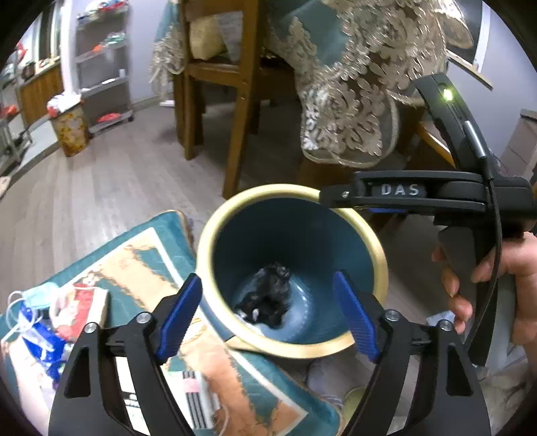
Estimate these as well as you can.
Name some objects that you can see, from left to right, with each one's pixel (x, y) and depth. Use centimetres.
1. wooden chair: [254, 83]; 38.9 cm
2. black plastic bag: [268, 301]; 41.3 cm

